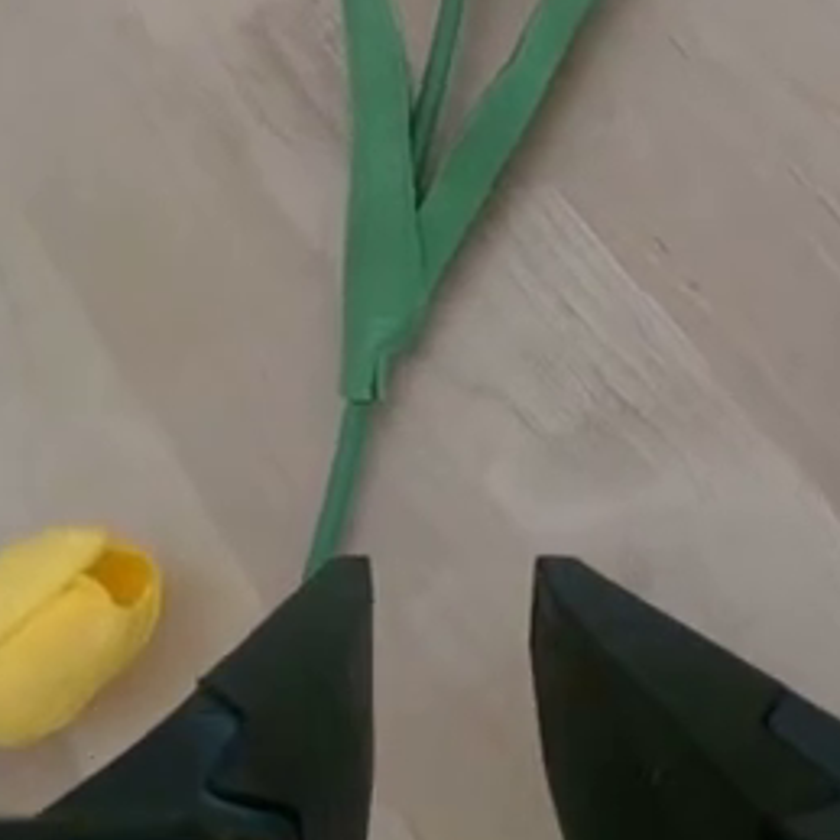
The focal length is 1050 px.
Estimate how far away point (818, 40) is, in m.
0.207
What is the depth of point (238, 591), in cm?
20.2
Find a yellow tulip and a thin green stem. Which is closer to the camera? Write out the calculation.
Yellow tulip: at (40, 621), depth ≈ 17.2 cm
Thin green stem: at (342, 484), depth ≈ 20.1 cm
Depths: 17.2 < 20.1
Answer: yellow tulip
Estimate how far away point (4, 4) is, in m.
0.253
